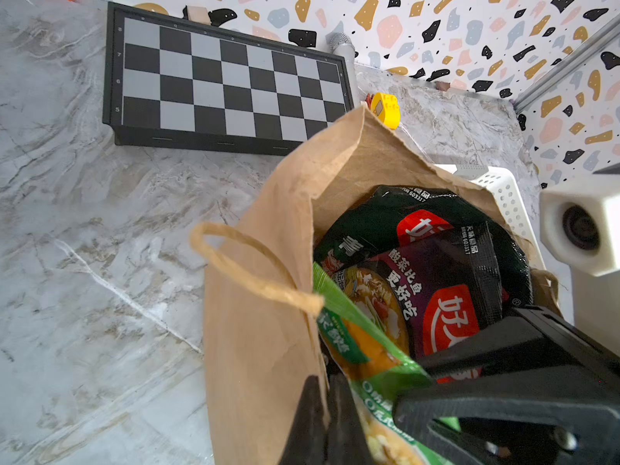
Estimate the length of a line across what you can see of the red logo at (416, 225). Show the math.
True span ≈ 3.7 cm
Opposite edges: (397, 233), (440, 217)
Span in the image = √((440 - 397)² + (233 - 217)²) = 46 px
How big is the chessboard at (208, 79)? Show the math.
True span ≈ 34.7 cm
Opposite edges: (105, 73), (349, 88)
Span in the image = √((349 - 105)² + (88 - 73)²) = 244 px
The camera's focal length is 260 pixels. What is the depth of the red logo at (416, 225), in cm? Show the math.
Distance from the camera = focal length × true span / span in the image = 260 × 3.7 / 46 = 20.9 cm
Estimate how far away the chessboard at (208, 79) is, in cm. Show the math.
Distance from the camera = focal length × true span / span in the image = 260 × 34.7 / 244 = 37.0 cm
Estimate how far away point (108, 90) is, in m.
0.315
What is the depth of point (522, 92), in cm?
74.0
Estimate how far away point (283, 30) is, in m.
0.492
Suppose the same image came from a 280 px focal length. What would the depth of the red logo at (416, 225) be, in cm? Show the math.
Distance from the camera = focal length × true span / span in the image = 280 × 3.7 / 46 = 22.5 cm
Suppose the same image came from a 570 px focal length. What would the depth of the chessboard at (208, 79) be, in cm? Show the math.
Distance from the camera = focal length × true span / span in the image = 570 × 34.7 / 244 = 81.1 cm
